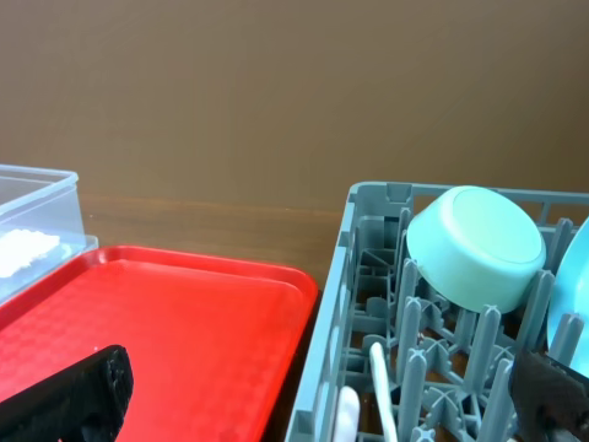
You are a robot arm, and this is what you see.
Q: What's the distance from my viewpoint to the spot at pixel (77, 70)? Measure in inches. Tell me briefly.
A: The camera is separated from the spot at pixel (77, 70) by 24.7 in.
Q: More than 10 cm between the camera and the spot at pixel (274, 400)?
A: Yes
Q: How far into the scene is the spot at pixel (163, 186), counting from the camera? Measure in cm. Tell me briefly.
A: Relative to the camera, the spot at pixel (163, 186) sits at a depth of 68.2 cm.
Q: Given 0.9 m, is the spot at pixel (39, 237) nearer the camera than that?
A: Yes
